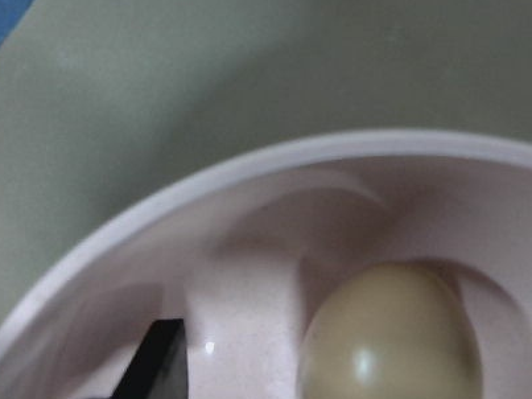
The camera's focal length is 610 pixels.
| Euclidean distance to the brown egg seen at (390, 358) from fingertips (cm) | 3 |
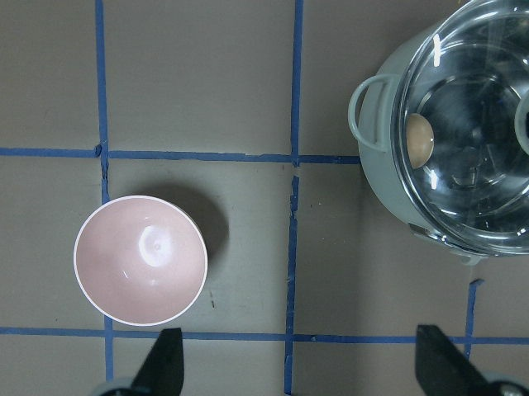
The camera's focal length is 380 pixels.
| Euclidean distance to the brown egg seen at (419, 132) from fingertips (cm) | 31 |
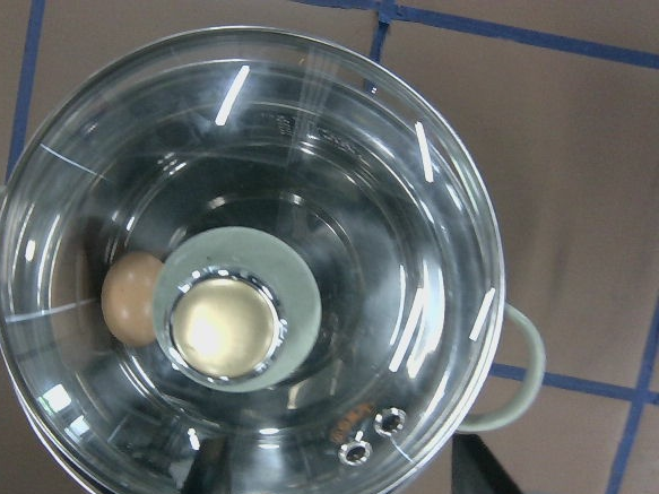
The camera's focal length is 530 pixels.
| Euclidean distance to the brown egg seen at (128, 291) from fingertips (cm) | 19 |
